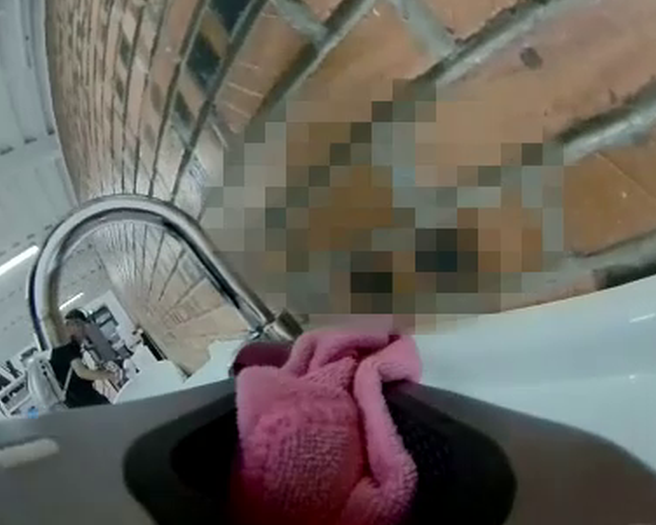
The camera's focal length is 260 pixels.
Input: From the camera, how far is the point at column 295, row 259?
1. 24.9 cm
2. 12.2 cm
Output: 1
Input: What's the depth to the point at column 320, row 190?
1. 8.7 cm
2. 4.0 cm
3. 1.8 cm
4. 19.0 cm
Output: 4
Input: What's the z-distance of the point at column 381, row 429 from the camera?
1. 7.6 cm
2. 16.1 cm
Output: 1
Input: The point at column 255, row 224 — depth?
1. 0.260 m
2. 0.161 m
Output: 1
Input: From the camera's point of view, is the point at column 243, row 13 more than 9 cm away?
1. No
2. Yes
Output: 2
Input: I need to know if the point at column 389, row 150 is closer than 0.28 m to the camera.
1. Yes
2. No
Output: 1
